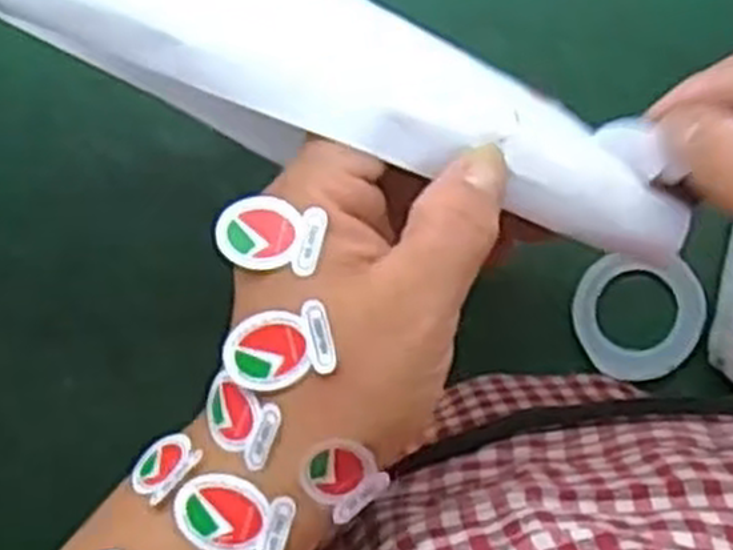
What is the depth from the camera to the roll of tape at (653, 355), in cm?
48.0
